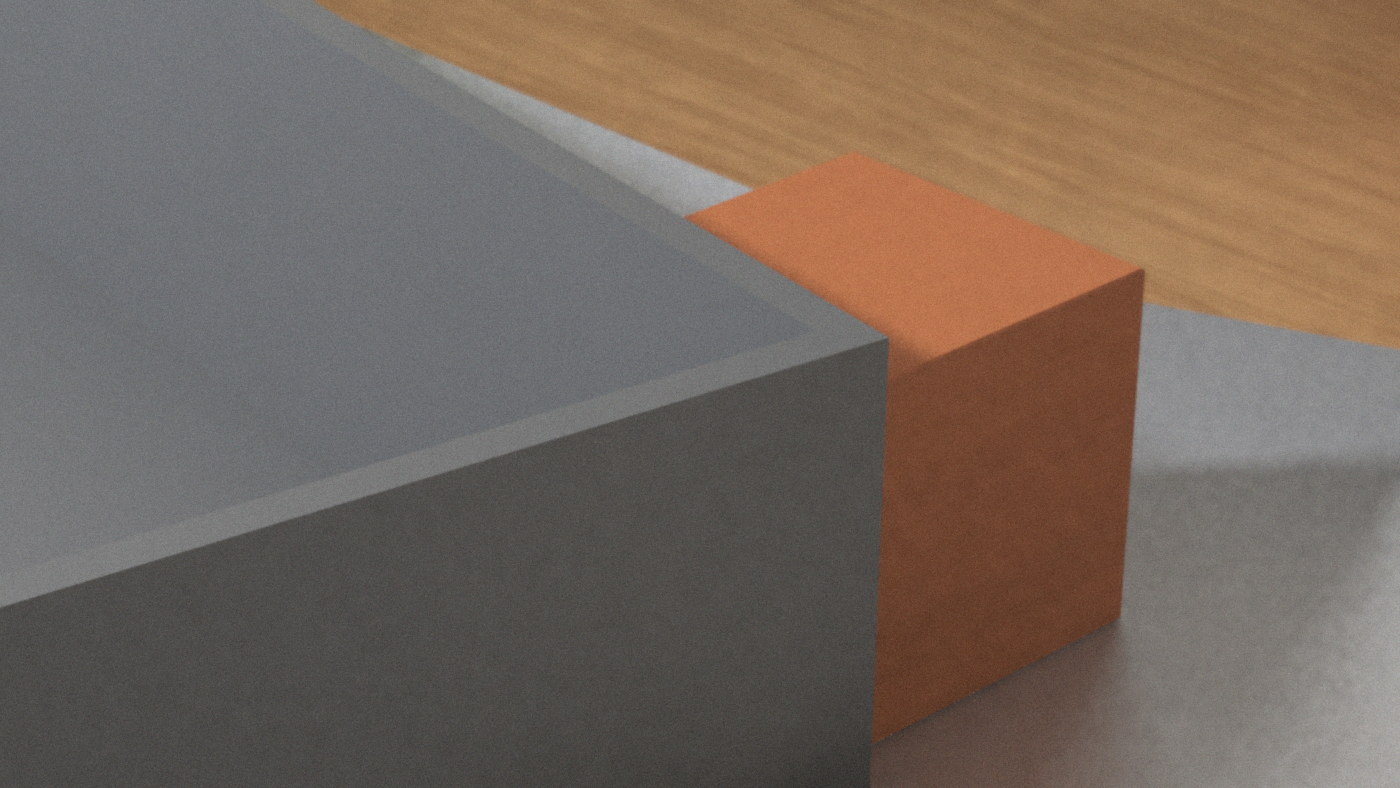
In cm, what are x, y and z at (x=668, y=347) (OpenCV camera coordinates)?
(-0.4, -0.6, 59.2)

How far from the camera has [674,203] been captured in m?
0.786

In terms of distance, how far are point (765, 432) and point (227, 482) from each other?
148 mm

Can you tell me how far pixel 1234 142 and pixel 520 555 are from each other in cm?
189.6

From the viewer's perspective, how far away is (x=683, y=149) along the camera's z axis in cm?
237.5

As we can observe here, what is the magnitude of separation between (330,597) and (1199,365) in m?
0.245

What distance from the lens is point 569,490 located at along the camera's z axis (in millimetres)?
537

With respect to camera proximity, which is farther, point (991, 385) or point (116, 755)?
point (991, 385)

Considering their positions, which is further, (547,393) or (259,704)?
(547,393)

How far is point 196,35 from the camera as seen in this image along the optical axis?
2.245 ft

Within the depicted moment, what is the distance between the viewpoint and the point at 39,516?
0.664 m

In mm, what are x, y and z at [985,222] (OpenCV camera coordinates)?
(42, -25, 635)

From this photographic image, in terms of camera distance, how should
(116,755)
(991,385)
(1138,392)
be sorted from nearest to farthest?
(116,755)
(991,385)
(1138,392)

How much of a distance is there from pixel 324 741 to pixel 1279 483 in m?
0.214

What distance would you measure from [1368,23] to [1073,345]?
78.44 inches

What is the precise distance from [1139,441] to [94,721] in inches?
9.59

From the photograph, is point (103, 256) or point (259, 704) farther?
point (103, 256)

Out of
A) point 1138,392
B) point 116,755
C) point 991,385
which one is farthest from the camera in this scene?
point 1138,392

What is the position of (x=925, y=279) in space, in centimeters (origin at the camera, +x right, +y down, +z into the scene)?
(3.2, -1.6, 61.7)

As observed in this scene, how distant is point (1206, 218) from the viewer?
7.560ft

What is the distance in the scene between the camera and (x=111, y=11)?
2.319 feet

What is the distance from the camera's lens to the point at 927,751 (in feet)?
2.008

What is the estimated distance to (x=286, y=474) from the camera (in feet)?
2.226
